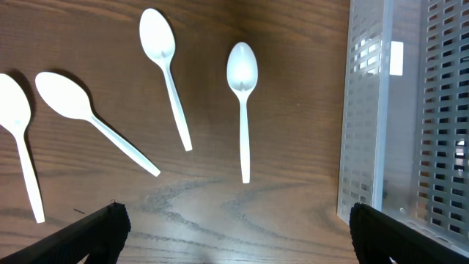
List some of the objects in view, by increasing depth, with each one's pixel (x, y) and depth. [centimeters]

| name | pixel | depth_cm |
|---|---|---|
| white plastic spoon | [15, 106] | 26.3 |
| white plastic spoon | [64, 96] | 26.9 |
| white plastic spoon | [157, 37] | 27.8 |
| white plastic spoon | [242, 70] | 28.8 |
| gray plastic basket | [404, 152] | 31.9 |

